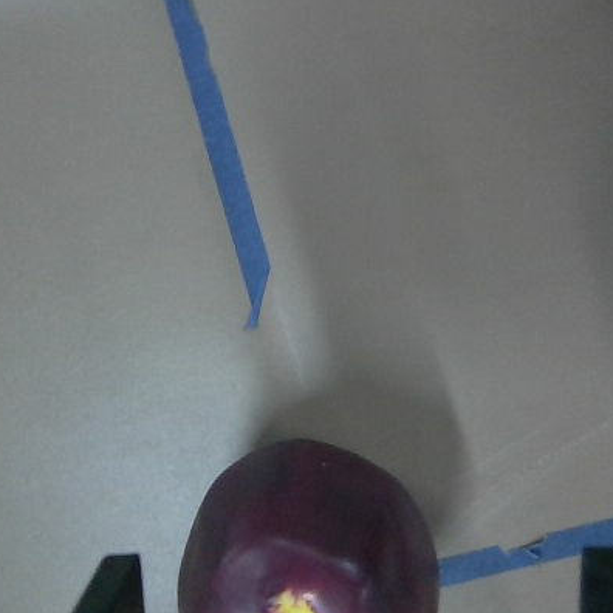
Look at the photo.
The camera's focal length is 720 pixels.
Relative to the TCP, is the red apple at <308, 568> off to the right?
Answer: No.
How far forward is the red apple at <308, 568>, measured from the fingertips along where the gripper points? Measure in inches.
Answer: About 0.9 in, forward only.
